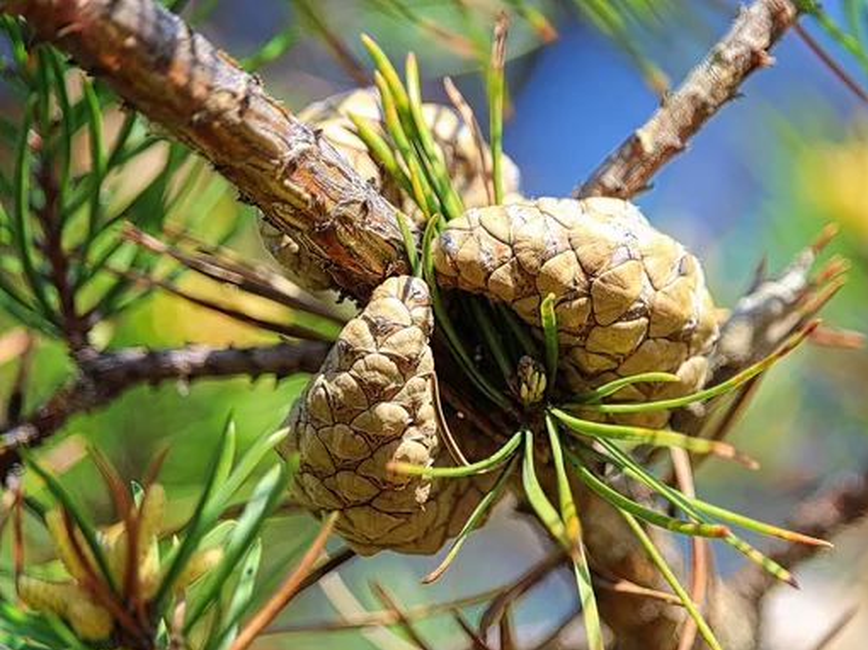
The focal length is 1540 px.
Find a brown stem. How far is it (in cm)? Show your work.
Pixel: (60, 261)
Opposite edges: (43, 121), (79, 358)
Apparent span = √((79 - 43)² + (358 - 121)²) = 240 px
True span ≈ 4.2 cm
Depth = focal length · true span / apparent span = 1540 · 4.2 / 240 = 26.9 cm
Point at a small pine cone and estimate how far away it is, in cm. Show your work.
Pixel: (593, 290)
Opposite edges: (460, 218), (705, 354)
Apparent span = √((705 - 460)² + (354 - 218)²) = 280 px
True span ≈ 4.1 cm
Depth = focal length · true span / apparent span = 1540 · 4.1 / 280 = 22.5 cm
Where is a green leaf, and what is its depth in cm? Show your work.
Pixel: (710, 390)
Opposite edges: (577, 407), (817, 325)
Apparent span = √((817 - 577)² + (407 - 325)²) = 254 px
True span ≈ 3.5 cm
Depth = focal length · true span / apparent span = 1540 · 3.5 / 254 = 21.2 cm
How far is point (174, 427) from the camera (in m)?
0.375
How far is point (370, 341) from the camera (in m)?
0.215
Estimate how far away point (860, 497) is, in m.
0.298
